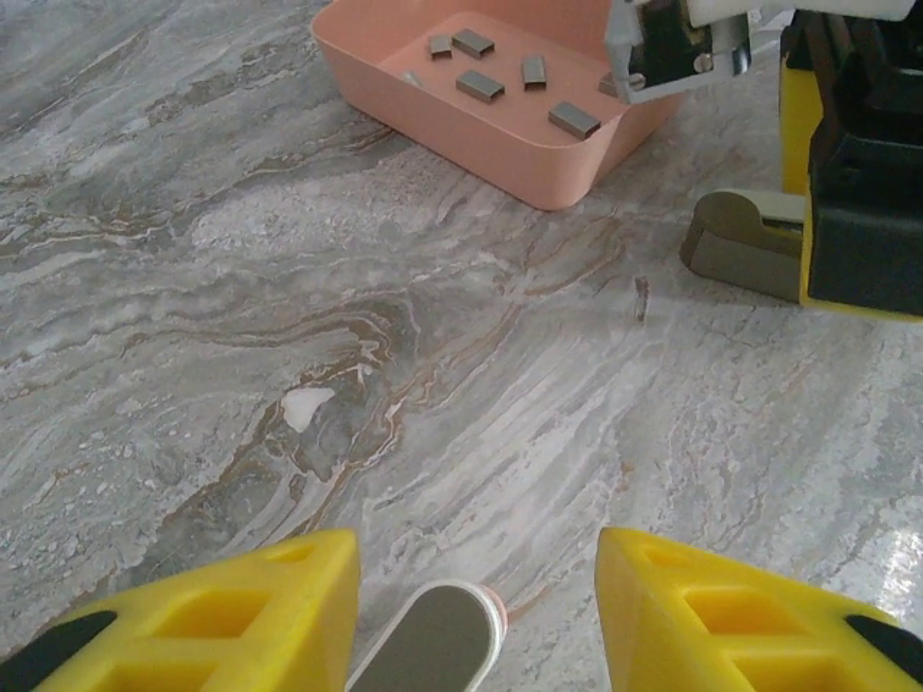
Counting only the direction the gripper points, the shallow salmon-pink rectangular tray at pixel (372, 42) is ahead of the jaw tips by 31.3cm.
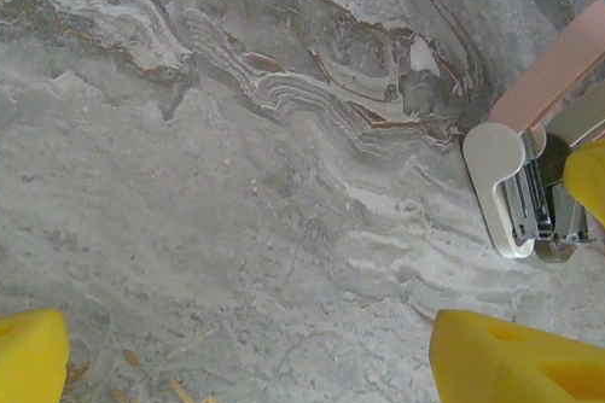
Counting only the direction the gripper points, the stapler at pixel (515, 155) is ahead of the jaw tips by 11.3cm.
